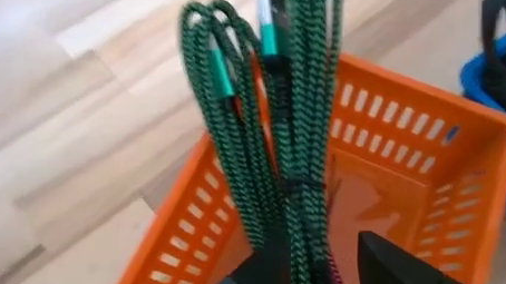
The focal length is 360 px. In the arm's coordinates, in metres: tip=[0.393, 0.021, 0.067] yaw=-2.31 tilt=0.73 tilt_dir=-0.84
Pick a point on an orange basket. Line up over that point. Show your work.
Orange basket: at (425, 163)
Going straight down, the gripper lands at: (323, 254)
Gap right in the picture ≈ 0.060 m
Gap up in the picture ≈ 0.056 m
Picture right, in the arm's axes = (cos(yaw), sin(yaw)) = (cos(-2.31), sin(-2.31)) = (-0.674, -0.739)
Picture up, in the arm's axes = (-sin(yaw), cos(yaw)) = (0.739, -0.674)
Move = gap right × picture right + gap up × picture up = 0.060 × (-0.674, -0.739) + 0.056 × (0.739, -0.674) = (0.001, -0.082) m
Goal = tip + move = (0.393, 0.021) + (0.001, -0.082) = (0.394, -0.061) m
Length of the move = √(0.001² + (-0.082)²) = 0.082 m
Already lined up (within 0.02 m)? 0.082 ≥ 0.02, so no
